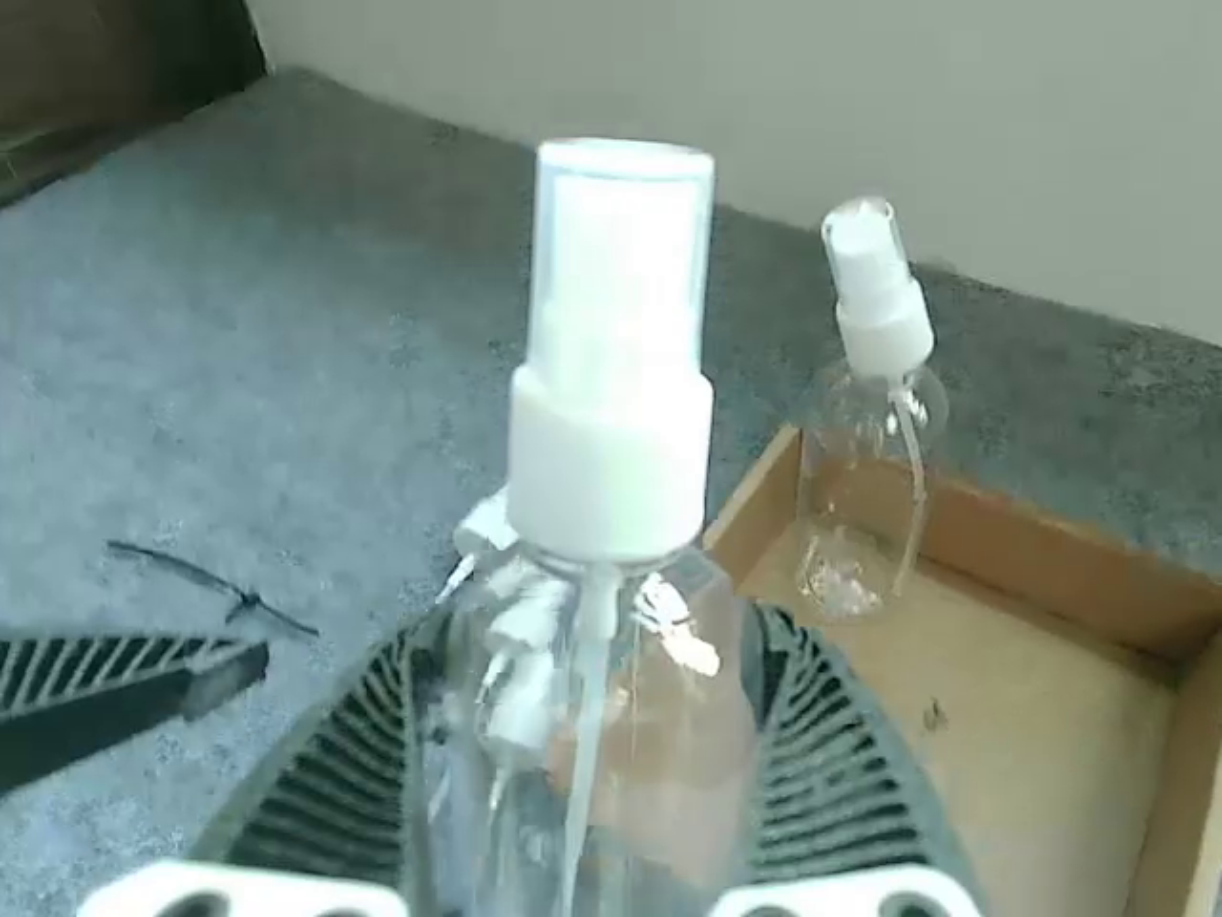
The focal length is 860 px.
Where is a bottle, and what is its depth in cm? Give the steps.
Pixel: (875, 421)
Edges: (813, 405), (946, 417)
Apparent size = √((946 − 813)² + (417 − 405)²) = 134 px
Real size ≈ 3.7 cm
Distance from the camera = focal length × real size ÷ apparent size = 860 × 3.7 ÷ 134 = 23.7 cm
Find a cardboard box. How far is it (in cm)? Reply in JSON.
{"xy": [1045, 660], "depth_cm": 28.0}
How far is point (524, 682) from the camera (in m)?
0.098
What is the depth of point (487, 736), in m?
0.099
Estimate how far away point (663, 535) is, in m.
0.092
